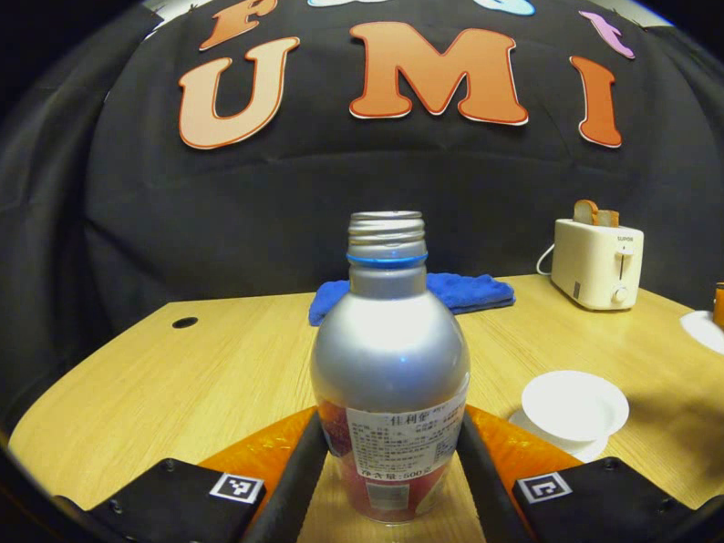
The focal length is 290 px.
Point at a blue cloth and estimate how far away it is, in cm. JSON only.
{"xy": [468, 293], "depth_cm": 46.4}
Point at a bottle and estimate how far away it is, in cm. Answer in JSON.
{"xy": [390, 354], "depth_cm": 8.4}
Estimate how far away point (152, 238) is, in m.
0.497
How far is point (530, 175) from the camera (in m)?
0.516
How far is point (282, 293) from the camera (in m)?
0.580
